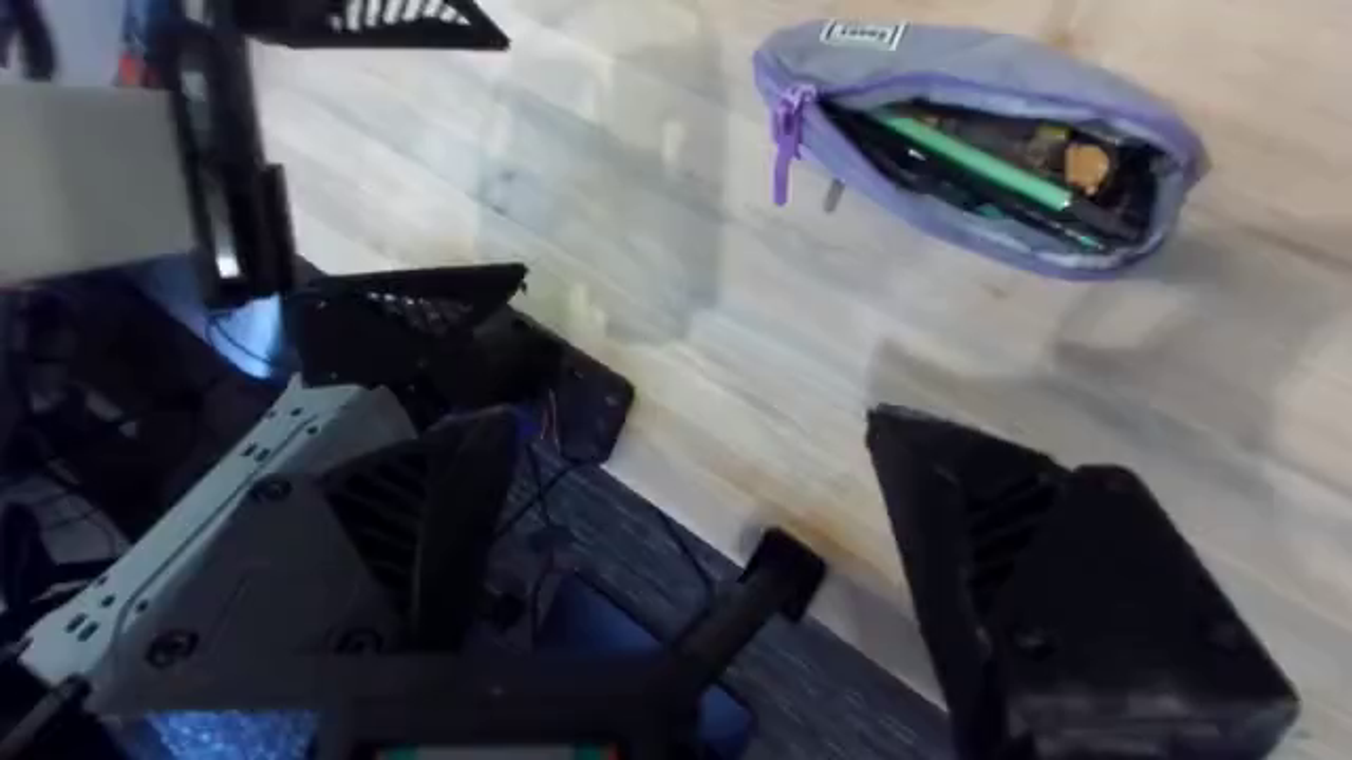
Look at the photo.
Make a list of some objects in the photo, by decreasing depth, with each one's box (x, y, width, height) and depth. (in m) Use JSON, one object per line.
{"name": "green pencil", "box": [868, 110, 205, 103], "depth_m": 0.362}
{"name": "gray pencil case", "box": [754, 21, 452, 258], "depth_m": 0.355}

